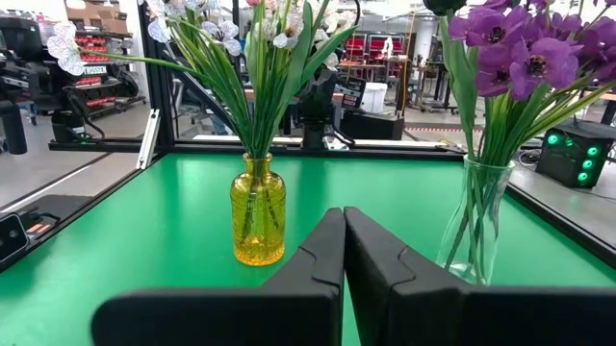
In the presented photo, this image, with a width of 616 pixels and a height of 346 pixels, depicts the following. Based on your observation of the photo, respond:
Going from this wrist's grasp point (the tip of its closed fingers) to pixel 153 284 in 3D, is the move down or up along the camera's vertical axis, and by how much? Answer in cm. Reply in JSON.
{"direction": "down", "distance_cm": 10.4}

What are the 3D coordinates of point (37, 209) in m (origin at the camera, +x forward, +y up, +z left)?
(0.488, -0.056, 0.430)

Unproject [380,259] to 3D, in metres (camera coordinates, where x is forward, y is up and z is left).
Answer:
(0.069, -0.019, -0.016)

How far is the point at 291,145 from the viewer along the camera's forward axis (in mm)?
831

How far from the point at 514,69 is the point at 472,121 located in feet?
0.410

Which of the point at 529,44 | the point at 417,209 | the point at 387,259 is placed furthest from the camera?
the point at 417,209

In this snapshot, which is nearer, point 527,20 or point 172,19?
point 527,20

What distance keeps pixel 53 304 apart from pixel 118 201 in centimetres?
24.9

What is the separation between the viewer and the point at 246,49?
302 millimetres

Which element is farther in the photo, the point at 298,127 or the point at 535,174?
the point at 535,174

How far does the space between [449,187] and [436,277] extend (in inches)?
25.14

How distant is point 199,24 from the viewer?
0.971 feet

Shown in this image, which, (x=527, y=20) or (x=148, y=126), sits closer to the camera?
(x=527, y=20)

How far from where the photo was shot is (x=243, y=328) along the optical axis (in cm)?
3.4

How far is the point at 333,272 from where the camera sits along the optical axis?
0.064 meters

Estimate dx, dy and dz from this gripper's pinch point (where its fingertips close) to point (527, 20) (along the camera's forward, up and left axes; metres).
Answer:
(0.080, 0.113, -0.124)

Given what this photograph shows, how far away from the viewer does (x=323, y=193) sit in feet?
1.948

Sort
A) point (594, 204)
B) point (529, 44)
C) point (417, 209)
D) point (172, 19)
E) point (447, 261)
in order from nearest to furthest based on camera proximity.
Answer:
point (529, 44) < point (172, 19) < point (447, 261) < point (417, 209) < point (594, 204)

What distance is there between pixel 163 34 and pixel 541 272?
1.658 ft

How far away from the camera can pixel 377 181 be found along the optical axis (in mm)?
663

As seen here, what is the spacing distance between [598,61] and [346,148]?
0.590 metres

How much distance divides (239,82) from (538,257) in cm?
45.0

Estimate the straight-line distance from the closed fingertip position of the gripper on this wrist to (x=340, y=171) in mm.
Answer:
609

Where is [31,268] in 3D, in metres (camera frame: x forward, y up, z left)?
(0.360, -0.111, 0.324)

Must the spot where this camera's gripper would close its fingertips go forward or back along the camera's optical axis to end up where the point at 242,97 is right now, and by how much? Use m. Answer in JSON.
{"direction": "forward", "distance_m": 0.201}

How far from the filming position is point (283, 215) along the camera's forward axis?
0.368 meters

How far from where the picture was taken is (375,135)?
8.978 feet
